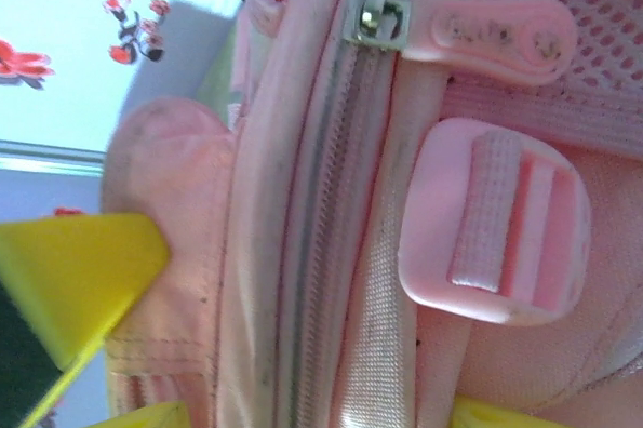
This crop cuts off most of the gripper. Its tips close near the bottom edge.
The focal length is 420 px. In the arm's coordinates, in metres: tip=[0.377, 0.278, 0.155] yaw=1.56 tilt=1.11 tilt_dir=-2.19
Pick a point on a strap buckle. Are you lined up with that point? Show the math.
Strap buckle: pixel (497, 237)
Going straight down, the gripper lands at: (308, 417)
Offset right in the picture ≈ 0.038 m
Offset up in the picture ≈ 0.036 m
Picture right, in the arm's axes = (cos(yaw), sin(yaw)) = (cos(1.56), sin(1.56)) = (0.011, 1.000)
Picture up, in the arm's axes = (-sin(yaw), cos(yaw)) = (-1.000, 0.011)
Move = offset right * picture right + offset up * picture up = 0.038 * (0.011, 1.000) + 0.036 * (-1.000, 0.011) = (-0.036, 0.038) m
New position = tip + move = (0.377, 0.278) + (-0.036, 0.038) = (0.341, 0.316) m
Distance to move = sqrt((-0.036)^2 + 0.038^2) = 0.052 m
Lined up (within 0.02 m)? 0.052 >= 0.02, so no
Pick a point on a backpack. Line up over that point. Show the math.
Backpack: pixel (330, 263)
Going straight down, the gripper lands at: (308, 417)
Offset right in the picture ≈ 0.014 m
Offset up in the picture ≈ 0.033 m
Picture right, in the arm's axes = (cos(yaw), sin(yaw)) = (cos(1.56), sin(1.56)) = (0.011, 1.000)
Picture up, in the arm's axes = (-sin(yaw), cos(yaw)) = (-1.000, 0.011)
Move = offset right * picture right + offset up * picture up = 0.014 * (0.011, 1.000) + 0.033 * (-1.000, 0.011) = (-0.033, 0.014) m
New position = tip + move = (0.377, 0.278) + (-0.033, 0.014) = (0.344, 0.292) m
Distance to move = sqrt((-0.033)^2 + 0.014^2) = 0.036 m
Already lined up (within 0.02 m)? 0.036 >= 0.02, so no
